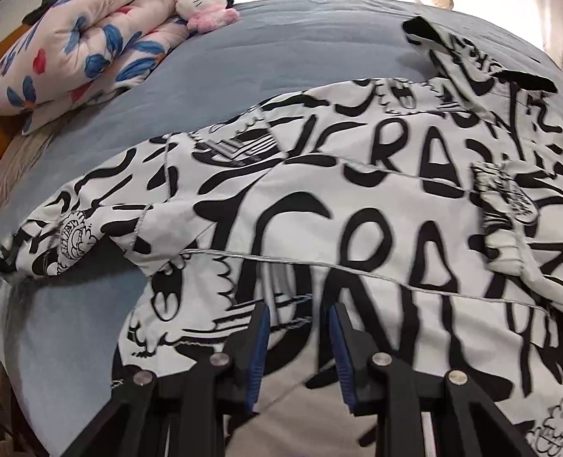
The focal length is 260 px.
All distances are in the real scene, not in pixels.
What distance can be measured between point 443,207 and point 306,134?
0.466ft

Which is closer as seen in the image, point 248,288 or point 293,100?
point 248,288

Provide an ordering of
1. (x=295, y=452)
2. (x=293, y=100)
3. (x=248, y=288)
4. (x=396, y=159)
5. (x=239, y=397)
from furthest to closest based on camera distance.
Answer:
(x=293, y=100) → (x=396, y=159) → (x=248, y=288) → (x=295, y=452) → (x=239, y=397)

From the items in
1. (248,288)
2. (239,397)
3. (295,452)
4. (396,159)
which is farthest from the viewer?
(396,159)

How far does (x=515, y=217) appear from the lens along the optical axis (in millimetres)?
144

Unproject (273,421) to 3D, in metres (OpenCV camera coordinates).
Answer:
(-0.006, 0.099, 0.105)

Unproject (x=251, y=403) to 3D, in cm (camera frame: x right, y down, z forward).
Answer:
(-1.0, 5.3, 6.5)

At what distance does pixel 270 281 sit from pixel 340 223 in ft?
0.21

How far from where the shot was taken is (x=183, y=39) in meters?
0.58

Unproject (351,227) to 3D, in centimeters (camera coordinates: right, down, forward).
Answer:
(4.8, -0.1, 17.3)

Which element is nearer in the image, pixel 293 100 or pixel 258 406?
pixel 258 406

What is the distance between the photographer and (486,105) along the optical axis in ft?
0.73

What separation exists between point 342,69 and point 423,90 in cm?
12.7

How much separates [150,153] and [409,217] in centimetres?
26.8

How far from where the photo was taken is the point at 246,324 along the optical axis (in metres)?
0.15

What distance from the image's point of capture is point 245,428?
10.3cm

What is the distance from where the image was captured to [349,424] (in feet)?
0.32

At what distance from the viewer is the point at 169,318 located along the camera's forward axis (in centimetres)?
15.3

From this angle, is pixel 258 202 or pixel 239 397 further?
pixel 258 202

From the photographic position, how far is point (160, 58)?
0.52m

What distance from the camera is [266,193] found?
0.19m

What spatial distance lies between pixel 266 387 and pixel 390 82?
1.119ft

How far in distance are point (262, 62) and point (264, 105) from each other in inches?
7.11
